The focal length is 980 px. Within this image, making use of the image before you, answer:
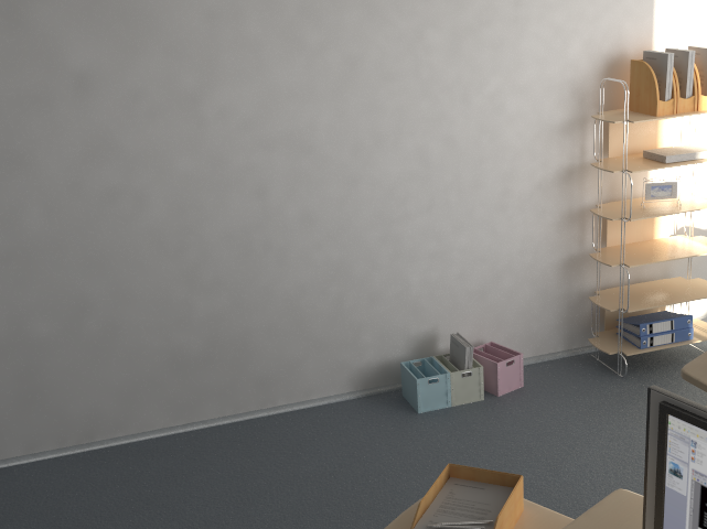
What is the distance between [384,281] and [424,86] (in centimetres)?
102

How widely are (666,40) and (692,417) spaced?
364 centimetres

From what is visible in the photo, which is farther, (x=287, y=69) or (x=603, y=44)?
(x=603, y=44)

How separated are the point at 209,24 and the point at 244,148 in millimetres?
589

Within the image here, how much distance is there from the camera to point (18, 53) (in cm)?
433

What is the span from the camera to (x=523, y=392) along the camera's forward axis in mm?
5171

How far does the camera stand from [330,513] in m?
4.17

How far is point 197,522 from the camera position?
4172 millimetres

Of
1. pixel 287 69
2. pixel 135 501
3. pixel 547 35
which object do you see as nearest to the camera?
pixel 135 501

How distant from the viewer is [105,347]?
4.80 m

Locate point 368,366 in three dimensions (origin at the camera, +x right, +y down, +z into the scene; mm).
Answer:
(83, 551, 5256)

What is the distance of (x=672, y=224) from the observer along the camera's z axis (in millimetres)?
5569

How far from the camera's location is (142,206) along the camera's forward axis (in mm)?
4671

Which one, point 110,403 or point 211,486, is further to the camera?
point 110,403

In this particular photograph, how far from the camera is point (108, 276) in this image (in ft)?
15.5

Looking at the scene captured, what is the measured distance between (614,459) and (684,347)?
4.58ft

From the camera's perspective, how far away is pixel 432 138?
16.4ft

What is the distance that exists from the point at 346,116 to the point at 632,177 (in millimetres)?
1684

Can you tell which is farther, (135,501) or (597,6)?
(597,6)

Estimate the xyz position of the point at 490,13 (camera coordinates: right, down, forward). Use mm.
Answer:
(677, -1238, 4919)

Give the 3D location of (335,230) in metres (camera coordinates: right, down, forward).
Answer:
(-0.09, -0.17, 4.99)

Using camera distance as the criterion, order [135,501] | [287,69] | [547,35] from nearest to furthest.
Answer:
[135,501]
[287,69]
[547,35]

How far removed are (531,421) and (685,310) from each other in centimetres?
150
